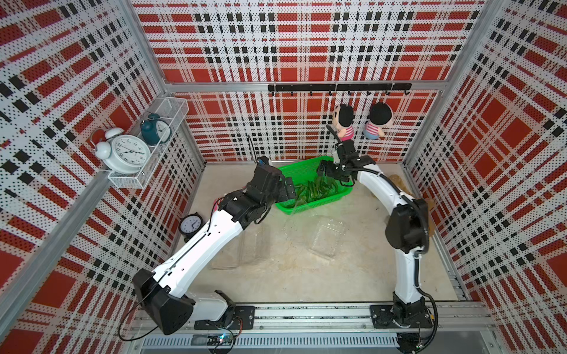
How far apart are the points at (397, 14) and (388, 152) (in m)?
0.662
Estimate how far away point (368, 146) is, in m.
1.220
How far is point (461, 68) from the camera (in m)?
0.845
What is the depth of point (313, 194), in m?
1.068
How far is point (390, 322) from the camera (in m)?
0.733
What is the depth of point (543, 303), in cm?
59.2
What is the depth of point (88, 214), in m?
0.558
